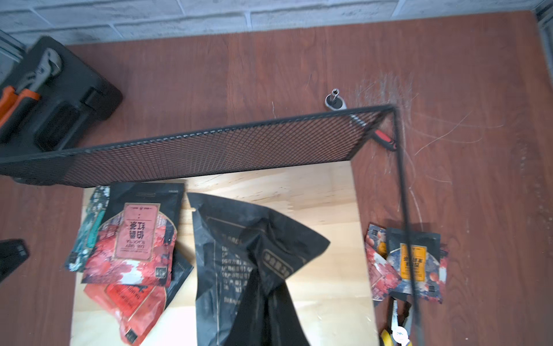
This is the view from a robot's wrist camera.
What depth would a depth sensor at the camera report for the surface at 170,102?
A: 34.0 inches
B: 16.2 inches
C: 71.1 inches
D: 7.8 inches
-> B
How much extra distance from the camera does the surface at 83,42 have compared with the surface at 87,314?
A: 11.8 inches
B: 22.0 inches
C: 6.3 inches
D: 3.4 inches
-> A
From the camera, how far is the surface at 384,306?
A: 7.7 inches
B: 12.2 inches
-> B
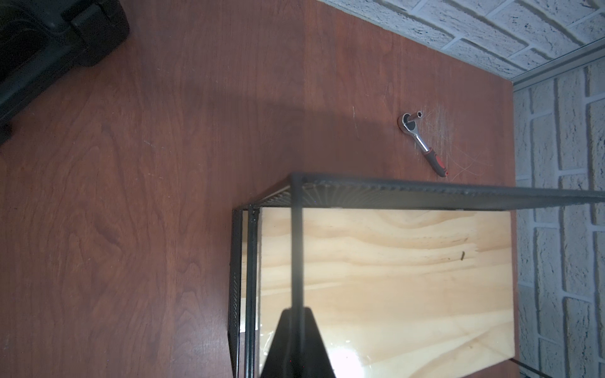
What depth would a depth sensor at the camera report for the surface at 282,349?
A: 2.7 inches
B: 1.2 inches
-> A
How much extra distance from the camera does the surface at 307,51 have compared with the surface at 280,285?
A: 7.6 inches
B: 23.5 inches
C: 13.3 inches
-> A
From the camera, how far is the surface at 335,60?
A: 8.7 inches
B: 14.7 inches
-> B
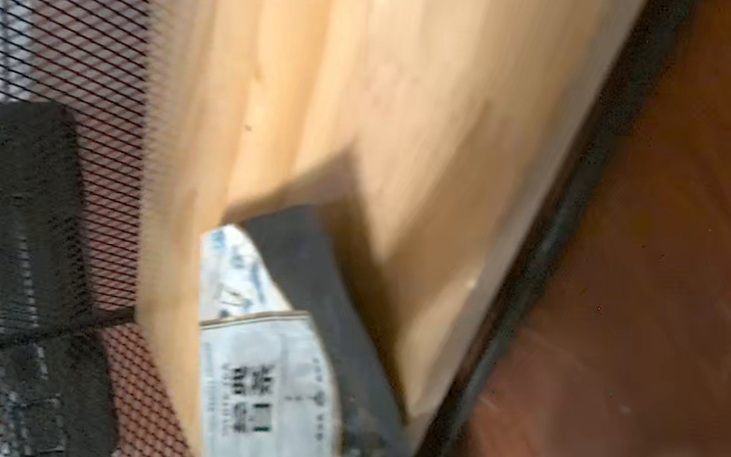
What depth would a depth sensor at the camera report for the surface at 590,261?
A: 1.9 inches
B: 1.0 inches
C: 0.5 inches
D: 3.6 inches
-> D
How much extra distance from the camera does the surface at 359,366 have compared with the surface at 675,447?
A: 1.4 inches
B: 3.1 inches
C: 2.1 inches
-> A
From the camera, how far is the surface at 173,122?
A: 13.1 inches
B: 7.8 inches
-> B
